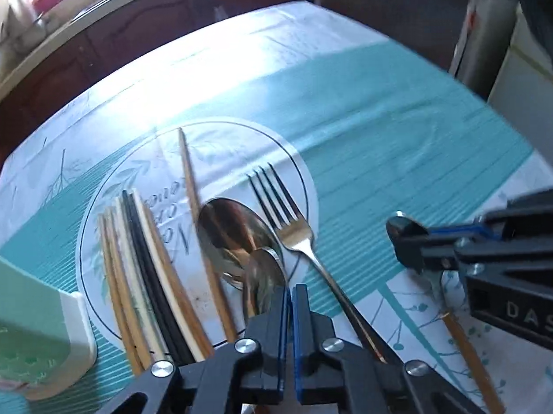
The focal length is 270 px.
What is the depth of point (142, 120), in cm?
29.4
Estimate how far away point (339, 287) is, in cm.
18.0
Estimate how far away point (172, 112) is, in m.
0.29
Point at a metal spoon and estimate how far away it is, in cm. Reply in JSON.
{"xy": [230, 230], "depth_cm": 19.6}
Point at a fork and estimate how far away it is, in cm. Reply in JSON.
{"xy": [286, 220], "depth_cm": 21.4}
